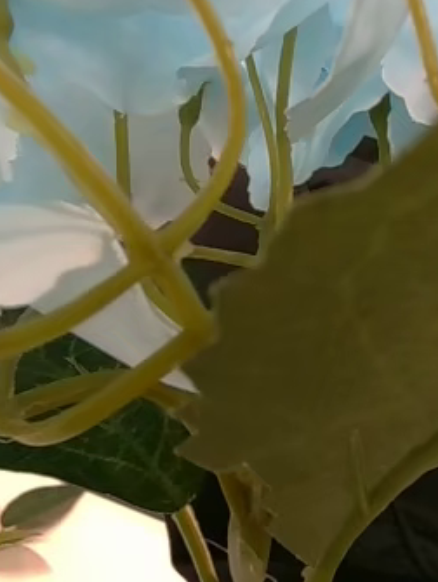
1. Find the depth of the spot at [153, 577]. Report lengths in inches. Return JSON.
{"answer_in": 19.1}
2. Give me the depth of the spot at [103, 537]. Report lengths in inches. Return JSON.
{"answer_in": 20.5}
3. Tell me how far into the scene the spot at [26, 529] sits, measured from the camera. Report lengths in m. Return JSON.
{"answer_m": 0.537}
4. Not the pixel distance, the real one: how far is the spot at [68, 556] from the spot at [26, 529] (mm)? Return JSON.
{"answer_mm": 47}
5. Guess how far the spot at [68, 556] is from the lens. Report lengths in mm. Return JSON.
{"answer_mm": 512}
